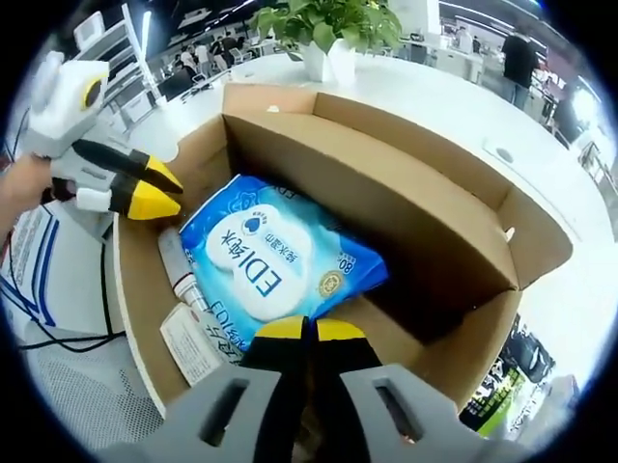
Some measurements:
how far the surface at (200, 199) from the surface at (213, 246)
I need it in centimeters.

9.5 centimeters

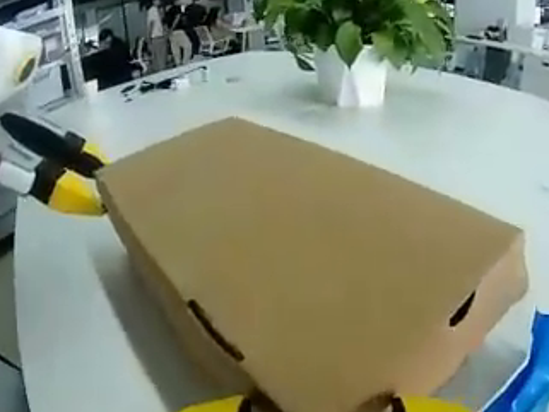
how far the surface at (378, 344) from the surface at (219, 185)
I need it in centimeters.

14.3 centimeters

